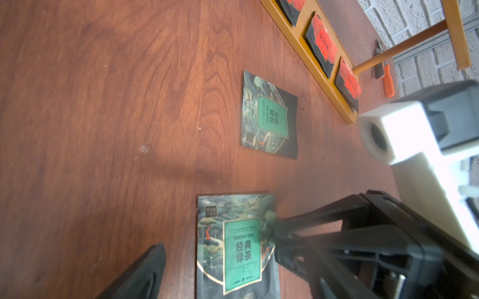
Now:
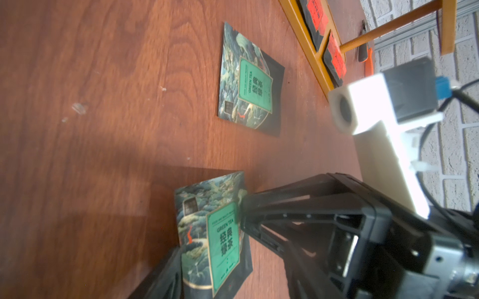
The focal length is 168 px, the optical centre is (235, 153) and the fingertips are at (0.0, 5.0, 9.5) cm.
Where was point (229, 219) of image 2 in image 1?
[248, 232]
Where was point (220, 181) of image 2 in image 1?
[244, 198]
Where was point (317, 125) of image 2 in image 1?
[336, 145]
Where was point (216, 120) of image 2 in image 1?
[240, 149]
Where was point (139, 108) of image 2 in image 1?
[182, 145]
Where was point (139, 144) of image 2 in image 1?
[183, 172]
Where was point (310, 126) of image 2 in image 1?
[328, 146]
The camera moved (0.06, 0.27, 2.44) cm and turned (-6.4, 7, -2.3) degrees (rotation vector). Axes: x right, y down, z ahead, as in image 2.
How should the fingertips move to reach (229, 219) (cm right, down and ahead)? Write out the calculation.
In image 1: (248, 232)
Lens distortion: small
Corrected for the turn = (248, 232) rotated by (6.4, -7, 2.3) degrees = (225, 210)
Disparity in y = 210 - 219 = -9 px, too small to triangulate
Depth ≈ 12.5 cm
Right of the camera ≈ -0.5 cm
Down from the camera ≈ 4.6 cm
Offset = (right, down, depth) - fingertips = (-0.5, 4.6, 12.5) - (0.0, 5.0, 9.5) = (-0.5, -0.4, 3.0) cm
Between the fingers? no
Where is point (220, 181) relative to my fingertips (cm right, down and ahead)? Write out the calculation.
In image 1: (244, 198)
Lens distortion: small
Corrected for the turn = (244, 198) rotated by (6.4, -7, 2.3) degrees = (222, 178)
Disparity in y = 178 - 181 = -3 px, too small to triangulate
Depth ≈ 12.7 cm
Right of the camera ≈ -1.1 cm
Down from the camera ≈ 1.9 cm
Offset = (right, down, depth) - fingertips = (-1.1, 1.9, 12.7) - (0.0, 5.0, 9.5) = (-1.1, -3.1, 3.2) cm
Between the fingers? no
